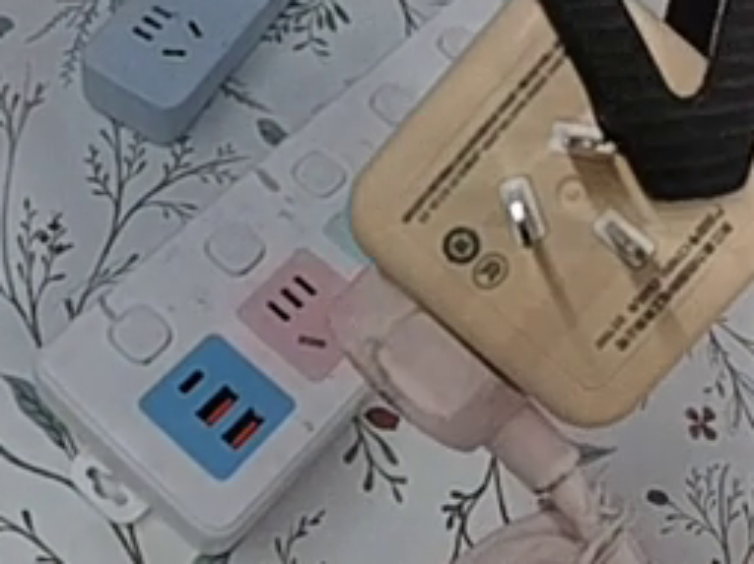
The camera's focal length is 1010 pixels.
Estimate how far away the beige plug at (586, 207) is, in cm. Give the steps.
Actual span ≈ 5.4 cm
Edges: (441, 83), (715, 318)
Apparent span = √((715 - 441)² + (318 - 83)²) = 361 px
Depth = focal length × actual span / apparent span = 1010 × 5.4 / 361 = 15.1 cm
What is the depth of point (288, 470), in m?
0.276
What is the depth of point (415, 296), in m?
0.151
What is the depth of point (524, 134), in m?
0.146
